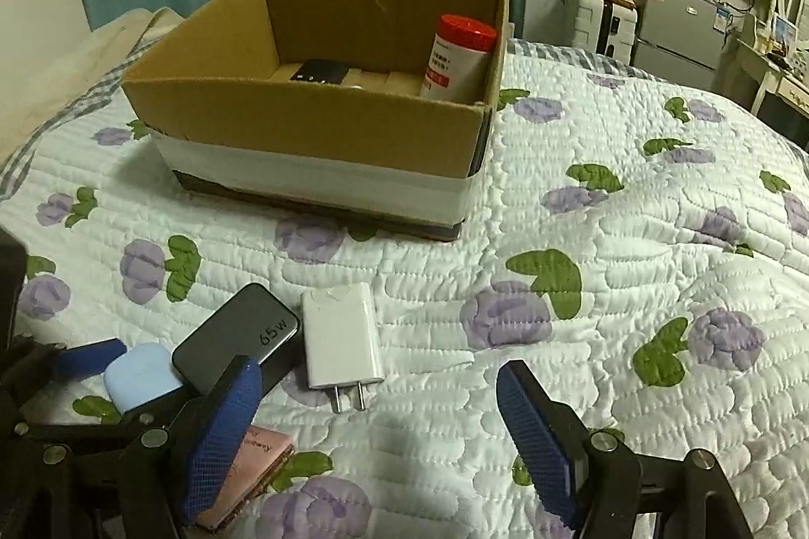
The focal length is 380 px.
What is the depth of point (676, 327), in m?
0.153
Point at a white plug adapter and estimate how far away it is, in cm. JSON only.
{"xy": [341, 337], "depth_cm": 19.5}
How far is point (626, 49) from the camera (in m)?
1.150
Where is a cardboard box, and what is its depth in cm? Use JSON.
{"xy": [319, 136], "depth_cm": 18.2}
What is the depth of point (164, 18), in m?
0.577
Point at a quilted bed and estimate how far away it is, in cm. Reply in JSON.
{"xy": [659, 248], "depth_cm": 18.2}
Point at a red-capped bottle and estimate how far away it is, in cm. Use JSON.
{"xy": [458, 59], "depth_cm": 20.0}
